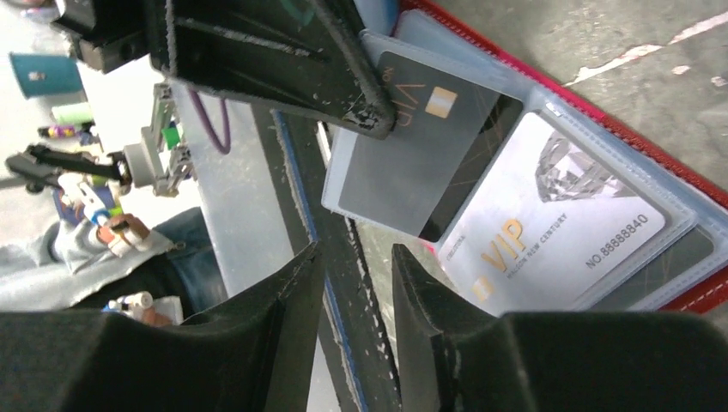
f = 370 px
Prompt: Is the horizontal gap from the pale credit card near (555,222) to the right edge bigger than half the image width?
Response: no

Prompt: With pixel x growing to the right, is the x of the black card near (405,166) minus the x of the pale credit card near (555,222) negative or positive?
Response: negative

